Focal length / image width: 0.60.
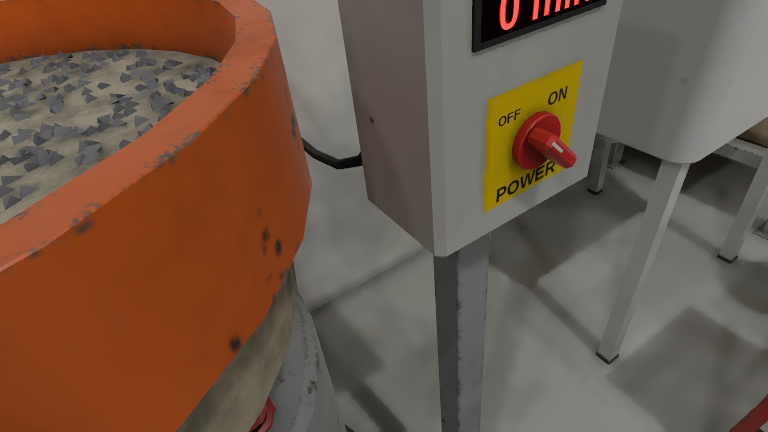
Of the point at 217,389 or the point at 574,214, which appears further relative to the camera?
the point at 574,214

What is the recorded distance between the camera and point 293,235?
0.931ft

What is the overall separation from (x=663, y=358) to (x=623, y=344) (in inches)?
3.23

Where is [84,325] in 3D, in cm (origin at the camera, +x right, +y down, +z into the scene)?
(-10.1, 3.7, 15.7)

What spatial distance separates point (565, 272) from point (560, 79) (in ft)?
3.501

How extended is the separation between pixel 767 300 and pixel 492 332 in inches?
26.42

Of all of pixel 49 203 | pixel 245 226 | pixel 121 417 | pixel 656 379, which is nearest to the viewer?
pixel 49 203

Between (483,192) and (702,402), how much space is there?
955mm

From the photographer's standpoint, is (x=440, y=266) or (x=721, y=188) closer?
(x=440, y=266)

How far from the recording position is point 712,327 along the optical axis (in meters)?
1.086

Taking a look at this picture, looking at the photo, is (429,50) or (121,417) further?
(429,50)

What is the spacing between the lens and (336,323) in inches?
47.56

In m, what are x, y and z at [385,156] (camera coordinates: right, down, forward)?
(0.001, -0.042, 0.325)

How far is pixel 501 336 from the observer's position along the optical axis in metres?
1.126

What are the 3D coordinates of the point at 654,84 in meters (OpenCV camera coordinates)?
(0.401, -0.195, 0.688)

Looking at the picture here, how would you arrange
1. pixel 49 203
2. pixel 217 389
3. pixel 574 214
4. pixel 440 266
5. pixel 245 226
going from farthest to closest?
pixel 574 214 > pixel 440 266 > pixel 217 389 > pixel 245 226 > pixel 49 203

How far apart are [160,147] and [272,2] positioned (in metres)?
0.731

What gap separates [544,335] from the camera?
43.92 inches

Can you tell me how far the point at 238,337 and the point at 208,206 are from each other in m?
0.074

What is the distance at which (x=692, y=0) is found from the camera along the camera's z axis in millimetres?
595

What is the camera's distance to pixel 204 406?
10.42 inches

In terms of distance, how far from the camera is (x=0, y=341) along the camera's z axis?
0.138 meters

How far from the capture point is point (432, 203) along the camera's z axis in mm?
297
